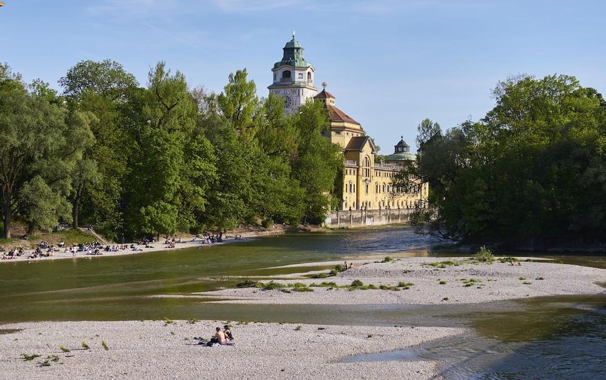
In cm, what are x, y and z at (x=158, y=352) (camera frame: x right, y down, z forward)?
(-556, 627, 2747)

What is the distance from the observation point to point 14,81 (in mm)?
72938

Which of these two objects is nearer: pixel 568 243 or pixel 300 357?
pixel 300 357

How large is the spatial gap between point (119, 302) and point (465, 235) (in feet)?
159

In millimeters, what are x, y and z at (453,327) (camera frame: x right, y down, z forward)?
(6872, 6257, 32562)

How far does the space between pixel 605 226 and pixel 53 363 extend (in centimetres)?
5663

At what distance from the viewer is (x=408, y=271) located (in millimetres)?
51625

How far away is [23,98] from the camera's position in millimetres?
65750

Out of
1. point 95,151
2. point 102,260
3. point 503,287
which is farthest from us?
point 95,151

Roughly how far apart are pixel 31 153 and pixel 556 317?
165 ft

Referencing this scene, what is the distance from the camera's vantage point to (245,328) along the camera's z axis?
3155 cm

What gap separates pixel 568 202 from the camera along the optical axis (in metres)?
68.7

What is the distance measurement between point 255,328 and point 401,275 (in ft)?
67.4

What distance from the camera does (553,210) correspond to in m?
70.6

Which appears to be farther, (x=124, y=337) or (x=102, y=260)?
(x=102, y=260)

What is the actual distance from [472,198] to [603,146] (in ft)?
45.4

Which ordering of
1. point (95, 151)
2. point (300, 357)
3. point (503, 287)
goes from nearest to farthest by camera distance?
point (300, 357)
point (503, 287)
point (95, 151)

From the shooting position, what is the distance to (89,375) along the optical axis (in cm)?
2427

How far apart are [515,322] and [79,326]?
20.2m

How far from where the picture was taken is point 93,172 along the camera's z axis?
71.4m

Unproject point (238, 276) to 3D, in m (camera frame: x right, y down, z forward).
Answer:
(-4.73, 6.30, 52.06)

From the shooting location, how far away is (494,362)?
2659cm
